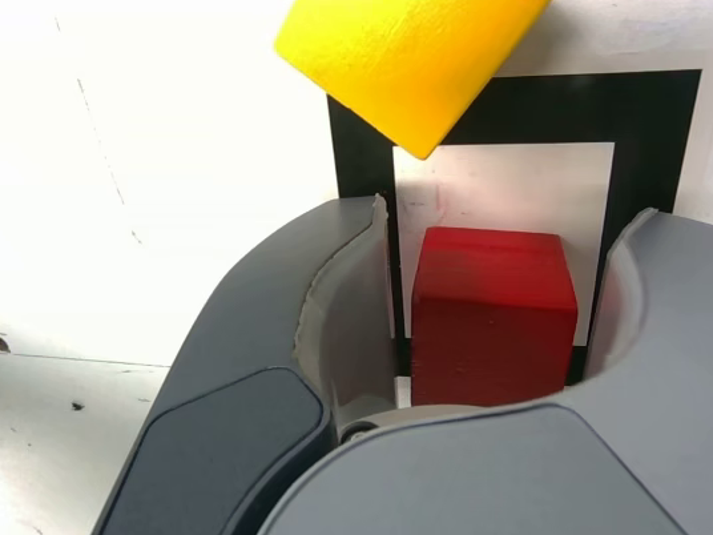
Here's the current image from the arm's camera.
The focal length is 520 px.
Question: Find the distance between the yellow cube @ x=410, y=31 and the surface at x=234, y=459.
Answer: 8.0 cm.

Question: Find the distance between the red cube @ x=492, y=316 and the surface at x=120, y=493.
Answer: 8.7 cm.

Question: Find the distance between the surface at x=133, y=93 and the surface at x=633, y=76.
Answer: 14.3 cm.

